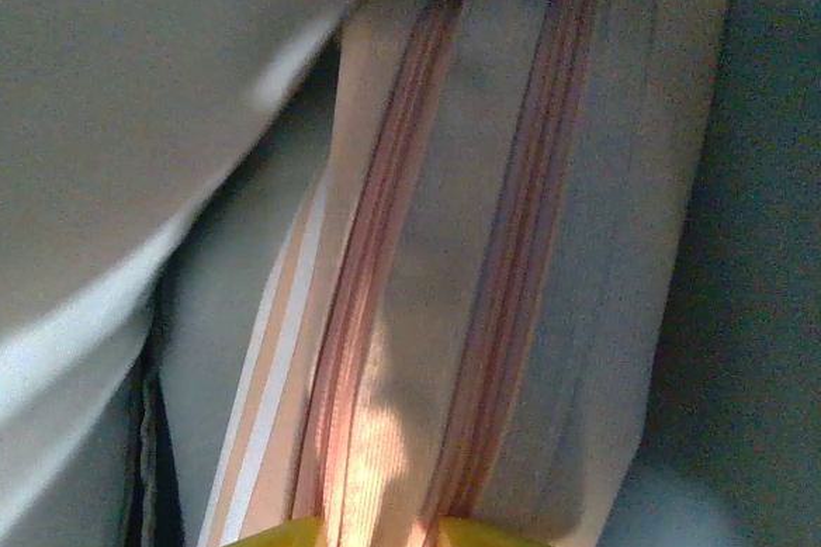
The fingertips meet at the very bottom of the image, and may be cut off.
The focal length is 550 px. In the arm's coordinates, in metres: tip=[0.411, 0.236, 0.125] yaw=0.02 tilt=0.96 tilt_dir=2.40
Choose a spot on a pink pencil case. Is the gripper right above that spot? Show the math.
Pink pencil case: at (406, 405)
Going straight down, the gripper lands at: (381, 544)
Error right in the image ≈ 0.010 m
Error up in the image ≈ 0.023 m
Image right, in the arm's axes = (cos(yaw), sin(yaw)) = (cos(0.02), sin(0.02)) = (1.000, 0.020)
Image up, in the arm's axes = (-sin(yaw), cos(yaw)) = (-0.020, 1.000)
Move = error right · image right + error up · image up = 0.010 · (1.000, 0.020) + 0.023 · (-0.020, 1.000) = (0.010, 0.023) m
Goal = tip + move = (0.411, 0.236) + (0.010, 0.023) = (0.421, 0.259) m
Distance to move = √(0.010² + 0.023²) = 0.025 m
Lined up (within 0.02 m)? 0.025 ≥ 0.02, so no
